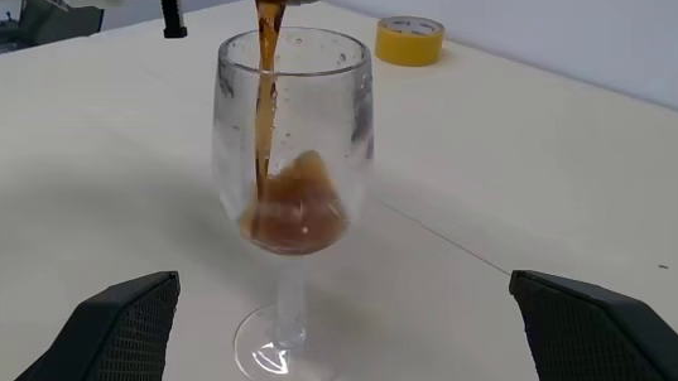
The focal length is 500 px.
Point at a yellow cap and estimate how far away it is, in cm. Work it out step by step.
Location: (408, 41)
Endpoints: (378, 37), (442, 45)
Span in the image = sqrt((442 - 378)^2 + (45 - 37)^2) = 64 px
Physical span: about 8.5 cm
Distance from the camera = focal length * physical span / span in the image = 500 * 8.5 / 64 = 66.4 cm
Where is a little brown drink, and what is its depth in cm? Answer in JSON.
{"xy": [293, 215], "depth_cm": 20.8}
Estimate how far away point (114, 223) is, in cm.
39.6
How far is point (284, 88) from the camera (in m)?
0.182
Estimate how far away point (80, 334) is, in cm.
6.9
